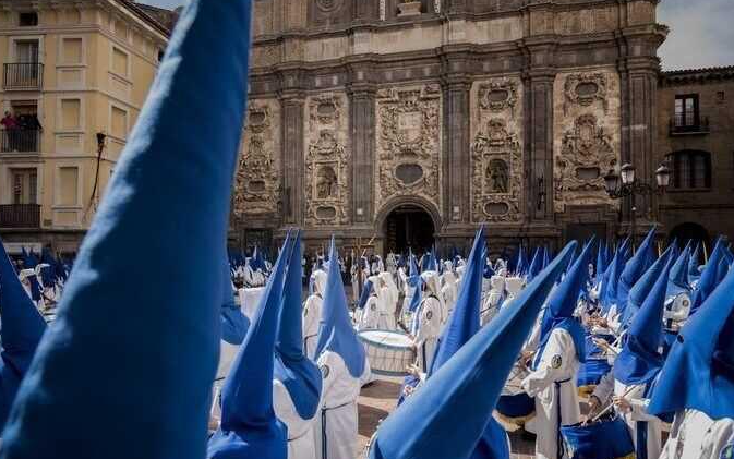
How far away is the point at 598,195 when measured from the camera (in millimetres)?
21786

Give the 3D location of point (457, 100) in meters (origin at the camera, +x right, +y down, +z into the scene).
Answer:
(3.90, -5.53, 23.48)

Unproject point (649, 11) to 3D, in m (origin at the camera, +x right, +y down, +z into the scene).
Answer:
(11.14, -8.60, 21.33)

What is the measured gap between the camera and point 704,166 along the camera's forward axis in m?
24.4

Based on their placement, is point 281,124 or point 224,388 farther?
point 281,124

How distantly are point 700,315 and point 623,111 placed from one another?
69.5ft

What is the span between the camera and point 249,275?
51.3 ft

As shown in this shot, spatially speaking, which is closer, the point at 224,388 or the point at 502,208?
the point at 224,388

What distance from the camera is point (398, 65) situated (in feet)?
81.0

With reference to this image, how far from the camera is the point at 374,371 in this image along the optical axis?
20.7 ft

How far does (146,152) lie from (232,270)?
1604 centimetres

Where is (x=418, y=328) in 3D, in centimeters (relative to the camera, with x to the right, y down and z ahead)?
(68, 131, 717)

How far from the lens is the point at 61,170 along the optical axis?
68.8 feet

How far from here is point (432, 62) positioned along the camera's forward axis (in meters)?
24.2

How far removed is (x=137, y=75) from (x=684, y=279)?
2168cm

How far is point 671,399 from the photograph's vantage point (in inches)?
110

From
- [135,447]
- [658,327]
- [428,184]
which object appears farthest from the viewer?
[428,184]

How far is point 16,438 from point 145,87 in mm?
25766

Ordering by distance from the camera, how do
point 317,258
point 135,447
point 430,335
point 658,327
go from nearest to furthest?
point 135,447 < point 658,327 < point 430,335 < point 317,258

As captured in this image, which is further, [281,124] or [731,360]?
[281,124]

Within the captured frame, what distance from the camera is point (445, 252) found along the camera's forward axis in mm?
22568

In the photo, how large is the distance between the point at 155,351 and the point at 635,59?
79.2 ft

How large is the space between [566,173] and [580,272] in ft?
59.6
